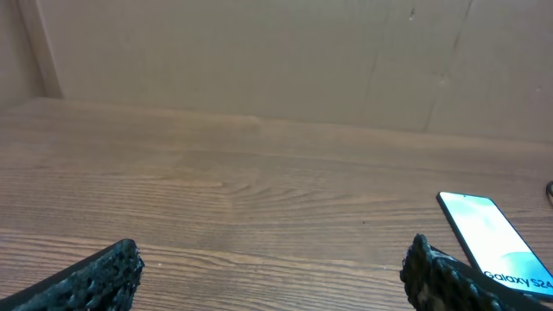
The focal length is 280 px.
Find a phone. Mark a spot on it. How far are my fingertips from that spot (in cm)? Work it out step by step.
Where the fingertips would meet: pixel (274, 255), depth ≈ 9.5 cm
Phone: pixel (502, 256), depth ≈ 31.4 cm
Forward = object depth - fingertip depth = 31.4 - 9.5 = 21.9 cm
Right of the fingertips ≈ 25.5 cm
Down from the fingertips ≈ 8.0 cm
Total distance = √(forward² + right² + down²) = √(21.9² + 25.5² + 8.0²) = 34.6 cm
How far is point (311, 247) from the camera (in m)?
0.32
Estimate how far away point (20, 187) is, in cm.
37.1
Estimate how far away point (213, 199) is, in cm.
37.6
